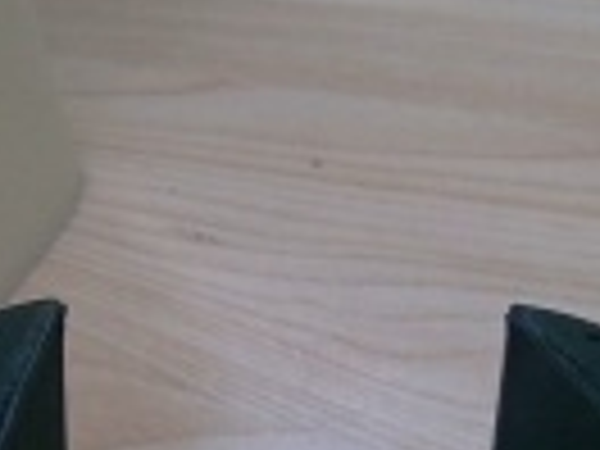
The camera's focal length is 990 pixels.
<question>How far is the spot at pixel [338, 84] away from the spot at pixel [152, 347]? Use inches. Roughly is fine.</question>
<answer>4in.</answer>
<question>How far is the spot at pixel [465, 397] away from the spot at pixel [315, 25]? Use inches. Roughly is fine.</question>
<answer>5in.</answer>
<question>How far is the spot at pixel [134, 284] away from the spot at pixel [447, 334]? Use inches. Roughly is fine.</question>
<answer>3in.</answer>
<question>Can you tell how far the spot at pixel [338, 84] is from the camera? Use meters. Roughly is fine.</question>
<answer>0.26m.</answer>
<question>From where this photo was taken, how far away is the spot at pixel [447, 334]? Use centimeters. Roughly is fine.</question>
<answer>20cm.</answer>
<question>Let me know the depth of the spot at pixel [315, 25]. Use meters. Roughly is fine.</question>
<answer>0.28m.</answer>
